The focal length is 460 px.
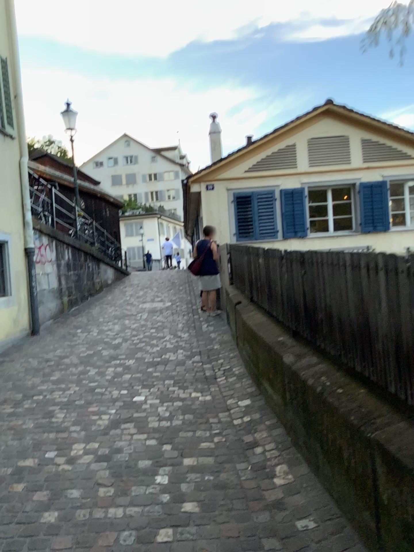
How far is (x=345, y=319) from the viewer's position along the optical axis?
2.31m

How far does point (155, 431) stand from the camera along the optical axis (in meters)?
3.38

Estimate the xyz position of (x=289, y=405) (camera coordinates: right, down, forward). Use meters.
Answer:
(0.56, 0.91, 3.07)

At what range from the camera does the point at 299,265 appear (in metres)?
2.99

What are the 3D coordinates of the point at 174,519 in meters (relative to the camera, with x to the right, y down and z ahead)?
(-0.16, 1.26, 2.31)

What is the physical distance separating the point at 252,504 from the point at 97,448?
4.02 feet

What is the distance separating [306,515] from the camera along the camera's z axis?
7.40 ft

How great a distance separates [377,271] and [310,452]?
49.4 inches

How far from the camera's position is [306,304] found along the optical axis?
292 cm

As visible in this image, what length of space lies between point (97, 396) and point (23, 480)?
1465 millimetres

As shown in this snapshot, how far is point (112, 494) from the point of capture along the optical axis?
257 centimetres

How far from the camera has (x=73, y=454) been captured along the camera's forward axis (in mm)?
3051

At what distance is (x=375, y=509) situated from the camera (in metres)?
1.81

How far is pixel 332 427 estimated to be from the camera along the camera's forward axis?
2184 mm

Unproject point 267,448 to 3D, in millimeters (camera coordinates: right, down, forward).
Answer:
(401, 1167, 2986)
